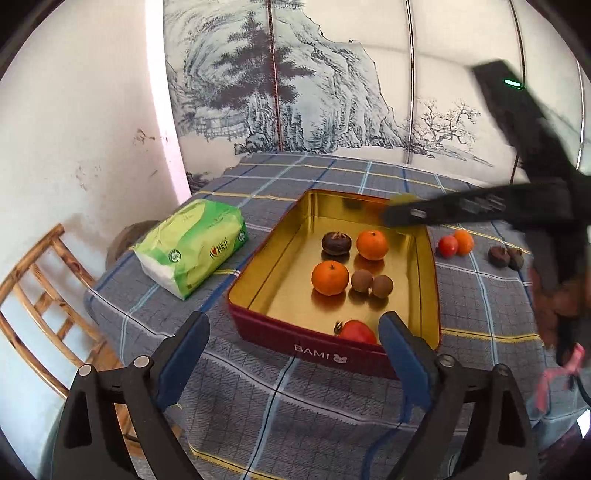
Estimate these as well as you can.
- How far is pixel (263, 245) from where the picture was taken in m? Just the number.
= 0.234
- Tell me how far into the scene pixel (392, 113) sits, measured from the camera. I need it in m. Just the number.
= 0.650
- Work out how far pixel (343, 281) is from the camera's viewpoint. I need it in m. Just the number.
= 0.225
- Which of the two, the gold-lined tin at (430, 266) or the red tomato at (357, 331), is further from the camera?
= gold-lined tin
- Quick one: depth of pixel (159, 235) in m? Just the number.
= 0.239
